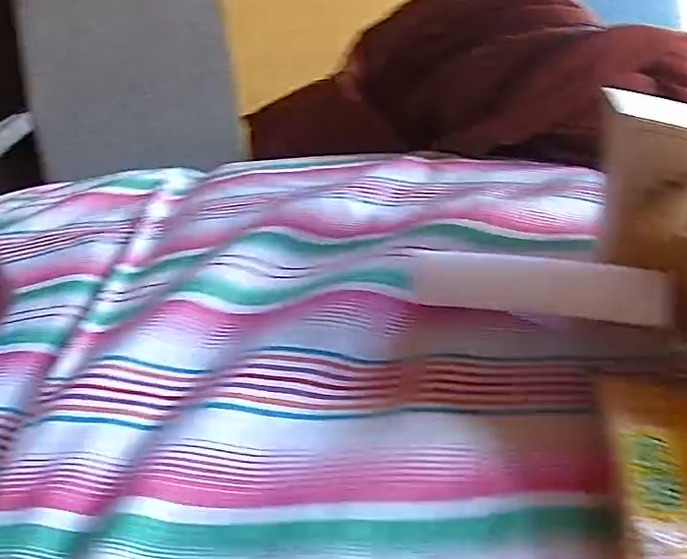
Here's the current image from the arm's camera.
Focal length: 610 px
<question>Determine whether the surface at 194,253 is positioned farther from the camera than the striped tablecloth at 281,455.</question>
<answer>yes</answer>
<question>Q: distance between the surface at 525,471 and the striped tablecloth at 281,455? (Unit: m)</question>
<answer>They're about 0.082m apart.</answer>
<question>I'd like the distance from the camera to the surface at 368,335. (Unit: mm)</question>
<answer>The depth is 249mm.</answer>
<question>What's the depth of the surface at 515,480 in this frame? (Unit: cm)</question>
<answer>Maybe 18.1cm.</answer>
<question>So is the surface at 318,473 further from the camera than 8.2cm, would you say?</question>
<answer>yes</answer>
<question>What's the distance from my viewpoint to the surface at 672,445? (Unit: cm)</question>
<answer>Roughly 17.1cm.</answer>
